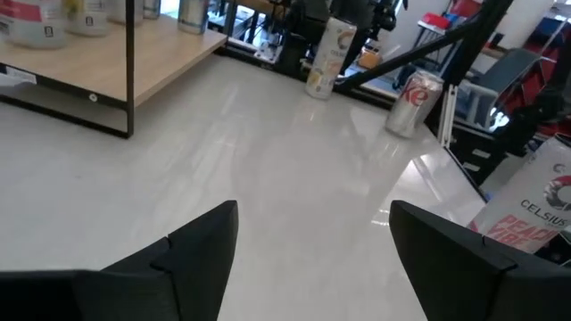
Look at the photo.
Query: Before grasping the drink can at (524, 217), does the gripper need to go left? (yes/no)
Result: No.
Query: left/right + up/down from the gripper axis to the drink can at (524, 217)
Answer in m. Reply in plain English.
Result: Shift 0.201m right and 0.077m down.
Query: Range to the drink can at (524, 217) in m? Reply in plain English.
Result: I'd estimate 0.256m.
